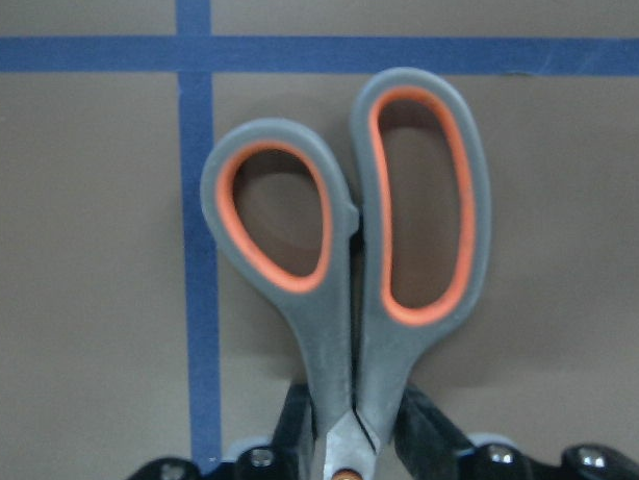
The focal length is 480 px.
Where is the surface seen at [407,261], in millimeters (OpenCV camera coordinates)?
(26, 6, 142)

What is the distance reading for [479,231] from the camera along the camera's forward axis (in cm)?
13.7

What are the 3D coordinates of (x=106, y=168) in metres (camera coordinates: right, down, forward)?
(-0.063, -0.021, 0.143)

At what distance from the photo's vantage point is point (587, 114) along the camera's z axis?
0.442ft

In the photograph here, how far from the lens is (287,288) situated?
5.38 inches

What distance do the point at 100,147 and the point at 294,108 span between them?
0.058m

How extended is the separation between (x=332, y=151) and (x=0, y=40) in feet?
0.333

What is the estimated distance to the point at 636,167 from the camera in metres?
0.136

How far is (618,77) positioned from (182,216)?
13.0cm

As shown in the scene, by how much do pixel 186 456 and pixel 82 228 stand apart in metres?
0.080

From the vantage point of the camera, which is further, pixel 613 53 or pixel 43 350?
pixel 43 350

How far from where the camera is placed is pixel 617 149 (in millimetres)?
136

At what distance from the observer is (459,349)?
0.146 metres

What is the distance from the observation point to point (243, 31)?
5.35 inches

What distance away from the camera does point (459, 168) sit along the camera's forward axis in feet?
0.446

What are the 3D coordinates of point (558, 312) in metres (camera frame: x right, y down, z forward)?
(0.071, 0.022, 0.143)

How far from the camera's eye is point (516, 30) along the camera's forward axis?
132mm

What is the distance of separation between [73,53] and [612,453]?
0.575 ft

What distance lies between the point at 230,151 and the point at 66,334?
7.9 centimetres
